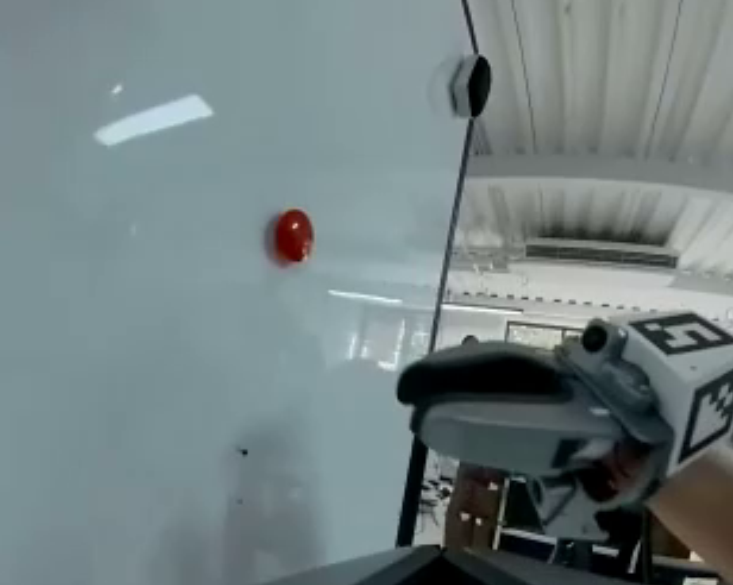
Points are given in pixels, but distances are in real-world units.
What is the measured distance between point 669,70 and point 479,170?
1.428 m

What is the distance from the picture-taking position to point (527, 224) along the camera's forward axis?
332.0cm

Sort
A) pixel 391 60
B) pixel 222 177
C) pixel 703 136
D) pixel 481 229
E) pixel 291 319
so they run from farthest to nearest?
pixel 481 229 > pixel 703 136 > pixel 391 60 > pixel 291 319 > pixel 222 177

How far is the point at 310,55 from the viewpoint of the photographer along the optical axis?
218 millimetres

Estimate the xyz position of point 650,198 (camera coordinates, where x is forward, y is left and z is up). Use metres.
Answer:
(2.302, -2.154, 0.846)

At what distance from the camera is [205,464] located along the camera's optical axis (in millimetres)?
164

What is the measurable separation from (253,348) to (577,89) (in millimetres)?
2322

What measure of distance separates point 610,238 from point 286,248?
374.5 centimetres

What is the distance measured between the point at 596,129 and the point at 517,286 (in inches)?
90.13

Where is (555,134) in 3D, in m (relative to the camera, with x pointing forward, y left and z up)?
(2.150, -1.194, 1.102)

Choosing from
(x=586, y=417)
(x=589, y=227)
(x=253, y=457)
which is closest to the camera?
(x=586, y=417)

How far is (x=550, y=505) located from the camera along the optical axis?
169mm

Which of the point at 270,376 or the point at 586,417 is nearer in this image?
the point at 586,417

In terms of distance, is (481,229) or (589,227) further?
(481,229)

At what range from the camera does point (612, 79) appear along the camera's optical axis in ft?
5.226

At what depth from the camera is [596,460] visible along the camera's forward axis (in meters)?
0.151

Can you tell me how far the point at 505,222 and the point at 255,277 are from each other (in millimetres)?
3574

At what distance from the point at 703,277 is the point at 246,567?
4574mm

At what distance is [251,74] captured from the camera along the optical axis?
18.0 cm

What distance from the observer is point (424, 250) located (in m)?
0.442

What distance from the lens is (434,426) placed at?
0.141m

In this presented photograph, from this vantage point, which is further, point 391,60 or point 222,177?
point 391,60

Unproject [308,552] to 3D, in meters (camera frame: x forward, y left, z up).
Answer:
(0.238, 0.054, -0.201)
